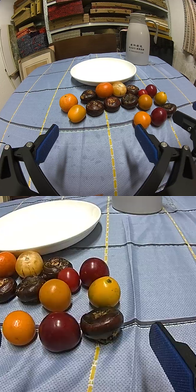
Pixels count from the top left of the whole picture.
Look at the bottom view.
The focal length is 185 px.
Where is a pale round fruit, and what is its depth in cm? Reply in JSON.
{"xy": [29, 264], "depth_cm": 25.3}
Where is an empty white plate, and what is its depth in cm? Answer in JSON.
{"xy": [42, 226], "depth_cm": 41.3}
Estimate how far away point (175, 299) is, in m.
0.203
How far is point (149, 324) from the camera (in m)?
0.184
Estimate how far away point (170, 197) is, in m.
0.493
